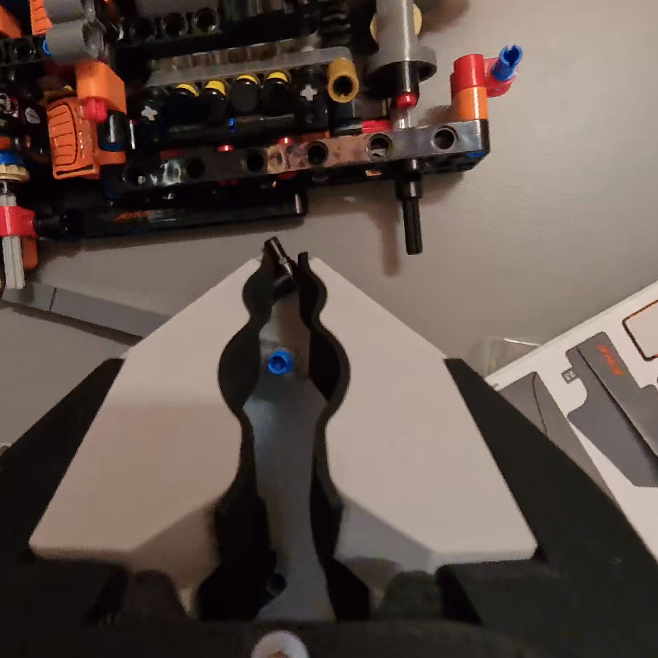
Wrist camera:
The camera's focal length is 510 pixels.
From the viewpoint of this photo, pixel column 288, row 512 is 16.5 cm away.
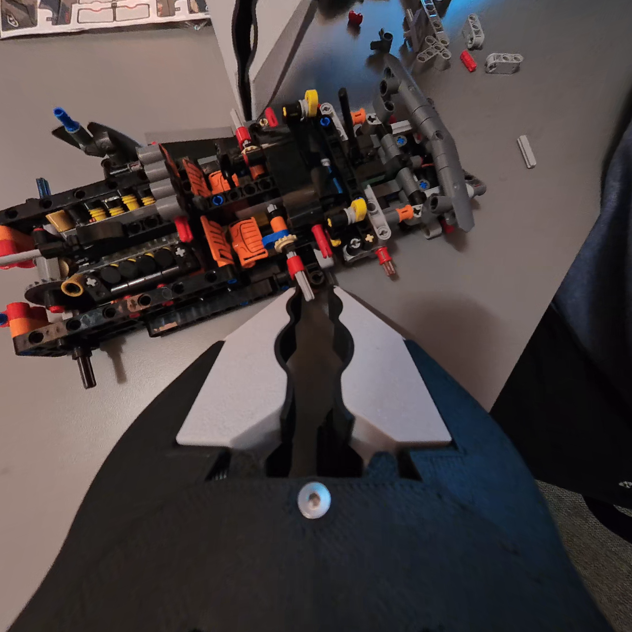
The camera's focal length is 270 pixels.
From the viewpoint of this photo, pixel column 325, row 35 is 19.4 cm away.
